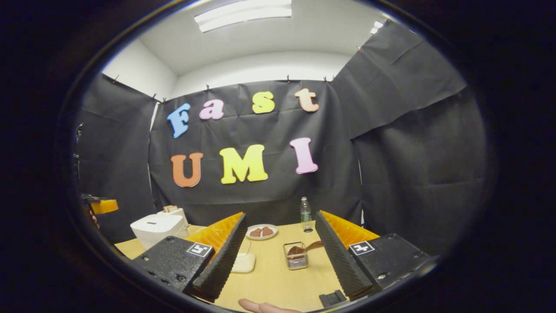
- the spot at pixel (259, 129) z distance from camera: 1.052m
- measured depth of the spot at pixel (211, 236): 0.090m
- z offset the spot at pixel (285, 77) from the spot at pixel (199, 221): 0.339m
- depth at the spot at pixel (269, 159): 1.019m
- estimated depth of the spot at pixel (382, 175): 0.750m
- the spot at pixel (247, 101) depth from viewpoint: 1.072m
